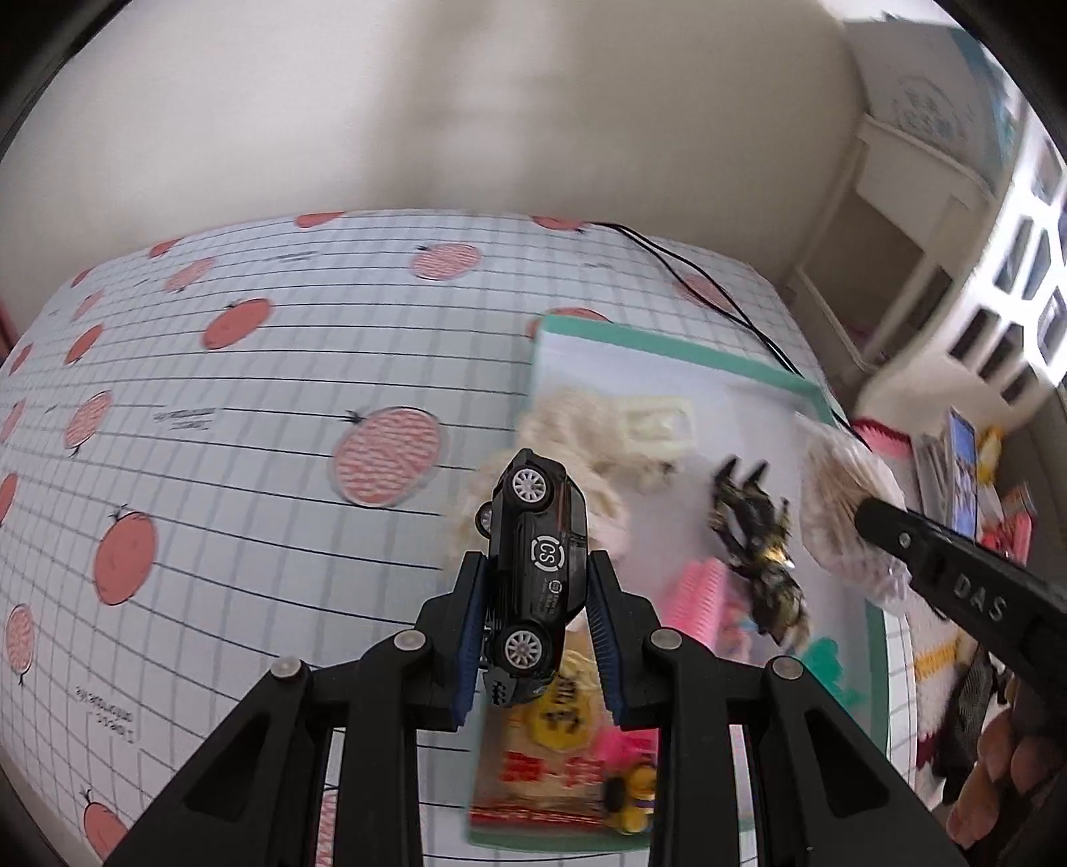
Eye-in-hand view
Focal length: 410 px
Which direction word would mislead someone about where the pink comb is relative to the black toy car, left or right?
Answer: Left
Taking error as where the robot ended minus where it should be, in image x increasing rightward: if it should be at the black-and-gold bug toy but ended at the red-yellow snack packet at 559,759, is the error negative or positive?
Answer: Negative
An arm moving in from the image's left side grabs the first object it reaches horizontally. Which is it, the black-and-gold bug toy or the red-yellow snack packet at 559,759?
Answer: The red-yellow snack packet
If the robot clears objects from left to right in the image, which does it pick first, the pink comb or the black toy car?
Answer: The black toy car
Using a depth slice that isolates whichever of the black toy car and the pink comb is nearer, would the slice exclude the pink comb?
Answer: Yes
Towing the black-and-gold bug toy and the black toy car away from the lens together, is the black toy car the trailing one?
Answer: Yes
